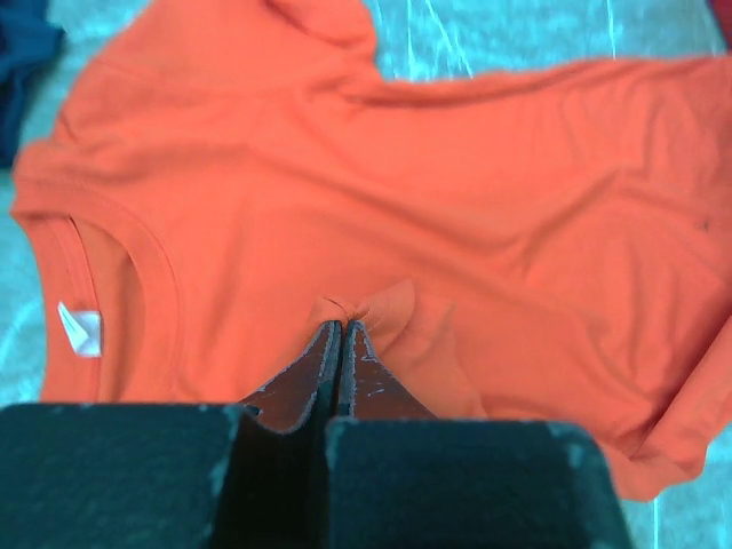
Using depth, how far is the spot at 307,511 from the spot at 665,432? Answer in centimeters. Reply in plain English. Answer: The direct distance between the spot at 307,511 and the spot at 665,432 works out to 33.6 cm.
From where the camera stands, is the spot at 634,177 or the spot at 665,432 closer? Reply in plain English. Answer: The spot at 634,177 and the spot at 665,432 differ in depth, and the closer of them is the spot at 665,432.
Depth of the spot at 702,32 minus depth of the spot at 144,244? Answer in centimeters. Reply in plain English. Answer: The spot at 702,32 is more remote from the camera than the spot at 144,244 by 16.0 cm.
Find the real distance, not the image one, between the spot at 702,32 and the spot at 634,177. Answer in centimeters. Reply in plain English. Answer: A string stretched from the spot at 702,32 to the spot at 634,177 would measure 20.9 cm.
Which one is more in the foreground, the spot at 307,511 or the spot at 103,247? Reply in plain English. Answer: Of the spot at 307,511 and the spot at 103,247, the camera is closer to the spot at 307,511.
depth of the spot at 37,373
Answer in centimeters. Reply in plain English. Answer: In this image, the depth of the spot at 37,373 is roughly 25.6 cm.
